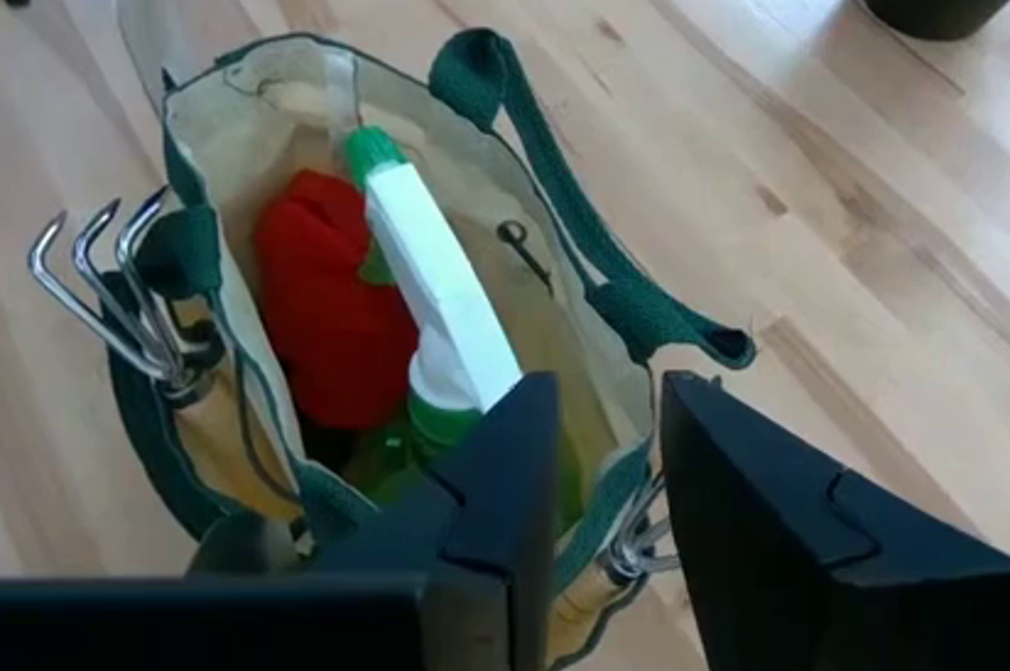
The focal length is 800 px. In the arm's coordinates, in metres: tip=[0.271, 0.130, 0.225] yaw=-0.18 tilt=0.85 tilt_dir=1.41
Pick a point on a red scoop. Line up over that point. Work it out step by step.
Red scoop: at (322, 307)
Going straight down, the gripper lands at: (601, 542)
Error right in the image ≈ -0.096 m
Error up in the image ≈ 0.089 m
Image right, in the arm's axes = (cos(yaw), sin(yaw)) = (cos(-0.18), sin(-0.18)) = (0.984, -0.179)
Image up, in the arm's axes = (-sin(yaw), cos(yaw)) = (0.179, 0.984)
Move = error right × image right + error up × image up = -0.096 × (0.984, -0.179) + 0.089 × (0.179, 0.984) = (-0.079, 0.105) m
Target = tip + move = (0.271, 0.130) + (-0.079, 0.105) = (0.192, 0.235) m
Length of the move = √((-0.079)² + 0.105²) = 0.131 m
Already lined up (within 0.02 m)? 0.131 ≥ 0.02, so no
